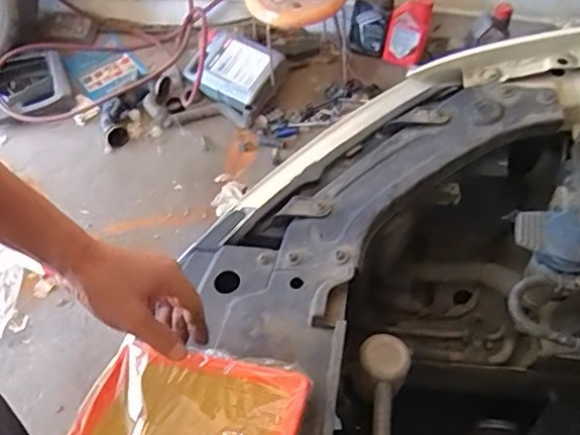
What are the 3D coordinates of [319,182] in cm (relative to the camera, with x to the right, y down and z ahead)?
(3.4, -4.1, 71.4)

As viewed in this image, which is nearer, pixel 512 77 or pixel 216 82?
pixel 512 77

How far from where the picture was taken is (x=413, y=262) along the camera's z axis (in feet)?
2.984

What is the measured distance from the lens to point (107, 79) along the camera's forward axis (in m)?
1.923

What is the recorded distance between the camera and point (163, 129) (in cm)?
175.8

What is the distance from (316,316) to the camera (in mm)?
586

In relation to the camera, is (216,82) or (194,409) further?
(216,82)

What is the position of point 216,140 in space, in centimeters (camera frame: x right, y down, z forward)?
(-21.6, -22.1, 174.1)

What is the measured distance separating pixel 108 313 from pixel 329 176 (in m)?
0.325

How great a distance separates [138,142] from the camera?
1769 mm

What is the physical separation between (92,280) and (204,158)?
1253 millimetres

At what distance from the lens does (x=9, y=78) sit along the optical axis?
6.253 ft

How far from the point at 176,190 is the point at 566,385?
116.1cm

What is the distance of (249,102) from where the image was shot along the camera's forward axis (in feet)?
5.616

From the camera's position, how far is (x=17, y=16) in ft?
5.781

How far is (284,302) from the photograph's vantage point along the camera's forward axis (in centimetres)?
62.3

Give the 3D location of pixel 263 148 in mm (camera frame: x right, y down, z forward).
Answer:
(-77, -194, 1718)

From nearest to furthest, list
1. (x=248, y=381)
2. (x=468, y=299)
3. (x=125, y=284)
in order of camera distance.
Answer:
(x=125, y=284) < (x=248, y=381) < (x=468, y=299)

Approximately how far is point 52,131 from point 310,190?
136.2cm

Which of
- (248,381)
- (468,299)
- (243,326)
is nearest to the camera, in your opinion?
(248,381)

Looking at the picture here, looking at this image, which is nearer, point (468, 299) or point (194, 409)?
point (194, 409)

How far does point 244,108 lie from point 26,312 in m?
0.807

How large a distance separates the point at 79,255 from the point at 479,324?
61.8cm
